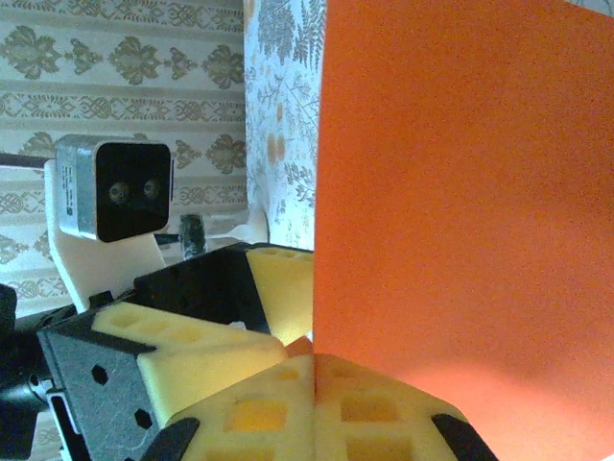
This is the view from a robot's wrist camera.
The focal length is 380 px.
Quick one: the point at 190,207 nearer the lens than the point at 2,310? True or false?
False
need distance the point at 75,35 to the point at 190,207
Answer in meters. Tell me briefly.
~0.299 metres
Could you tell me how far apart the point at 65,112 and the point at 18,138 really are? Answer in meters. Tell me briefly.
Around 0.075 metres.
